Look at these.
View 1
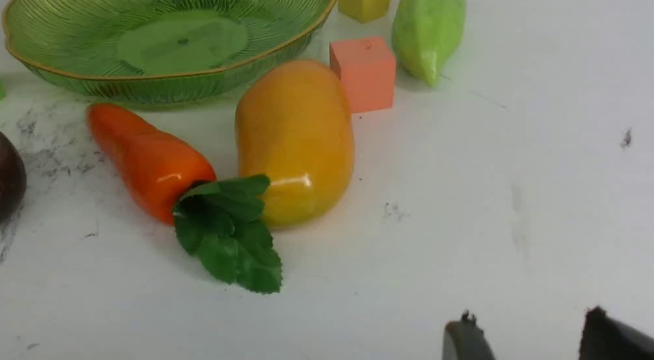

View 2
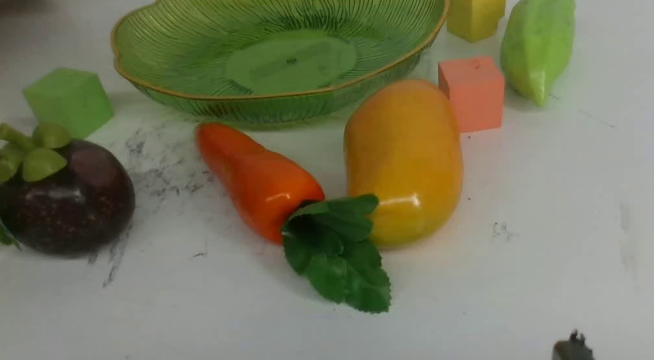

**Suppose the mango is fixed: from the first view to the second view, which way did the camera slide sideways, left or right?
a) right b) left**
b

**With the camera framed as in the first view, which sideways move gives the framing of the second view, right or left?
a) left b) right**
a

